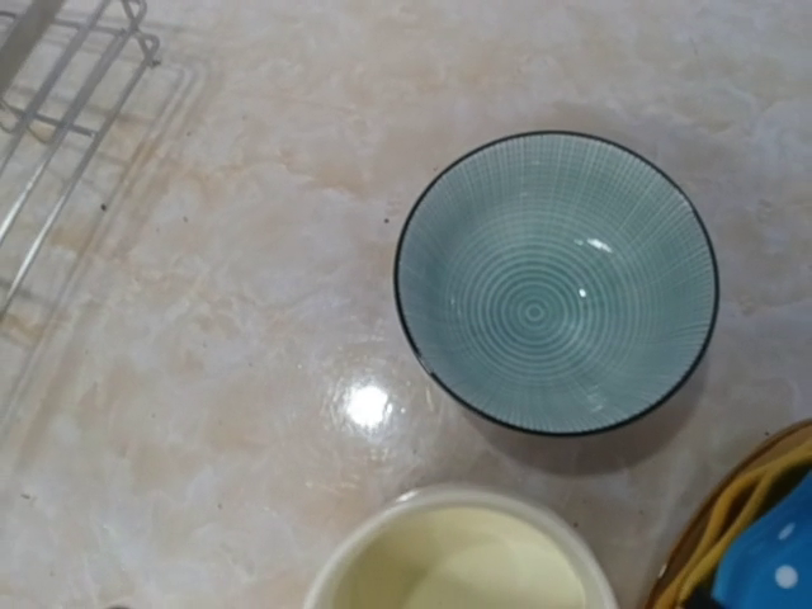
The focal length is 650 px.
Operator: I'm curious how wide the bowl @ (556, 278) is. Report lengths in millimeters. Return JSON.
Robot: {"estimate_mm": 112}
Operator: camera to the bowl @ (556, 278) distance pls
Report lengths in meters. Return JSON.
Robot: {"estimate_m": 0.260}
